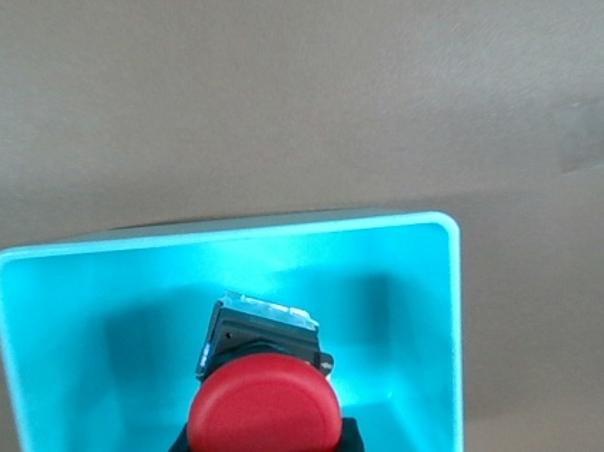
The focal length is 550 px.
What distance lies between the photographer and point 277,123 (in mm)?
231

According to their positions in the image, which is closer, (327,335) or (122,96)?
(122,96)

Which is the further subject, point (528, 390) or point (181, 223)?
point (528, 390)

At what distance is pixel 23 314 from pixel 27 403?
28 millimetres

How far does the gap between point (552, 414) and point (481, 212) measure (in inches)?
4.28

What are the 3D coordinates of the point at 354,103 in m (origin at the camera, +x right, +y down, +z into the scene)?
(0.022, -0.051, 0.233)

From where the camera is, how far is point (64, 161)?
22.7cm

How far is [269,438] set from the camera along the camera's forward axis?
13.3cm

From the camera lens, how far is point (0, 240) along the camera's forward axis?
0.230 meters

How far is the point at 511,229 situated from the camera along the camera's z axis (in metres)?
0.247

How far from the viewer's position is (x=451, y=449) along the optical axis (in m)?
0.187

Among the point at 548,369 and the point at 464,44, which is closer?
the point at 464,44

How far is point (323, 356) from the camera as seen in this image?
175mm

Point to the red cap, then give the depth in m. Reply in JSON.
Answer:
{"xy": [265, 424], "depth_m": 0.133}

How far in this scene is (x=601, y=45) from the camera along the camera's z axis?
9.33 inches

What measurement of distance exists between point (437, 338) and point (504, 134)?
102 millimetres

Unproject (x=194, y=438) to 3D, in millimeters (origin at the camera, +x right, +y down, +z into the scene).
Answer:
(-27, 53, 134)
